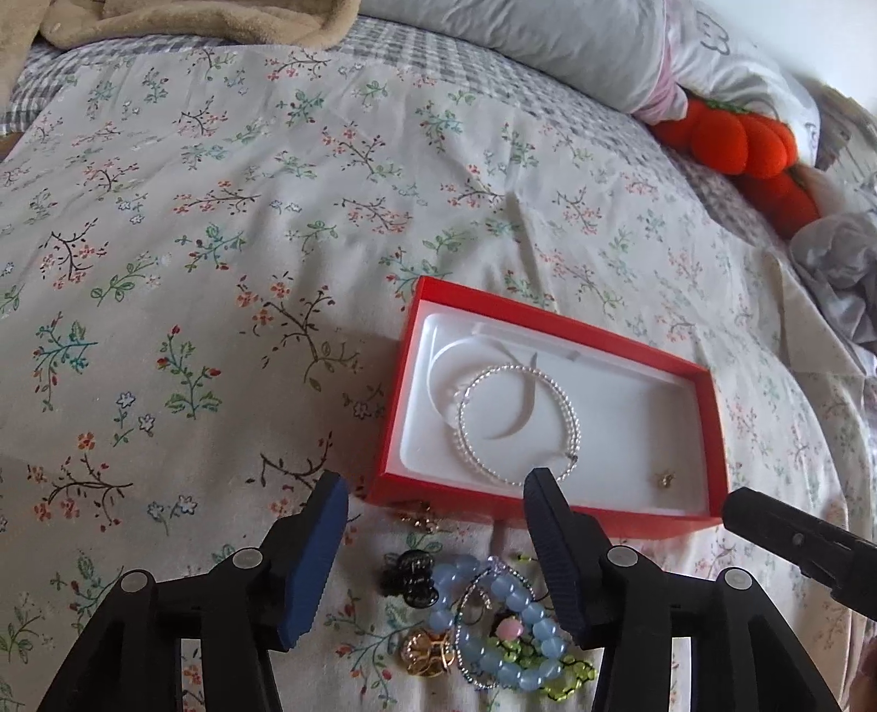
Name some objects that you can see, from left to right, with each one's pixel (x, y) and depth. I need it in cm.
black hair claw clip: [409, 577], 15.2 cm
blue bead bracelet: [483, 666], 15.0 cm
silver bead bracelet: [496, 567], 17.8 cm
silver bead bracelet: [571, 423], 18.7 cm
red box: [663, 403], 20.2 cm

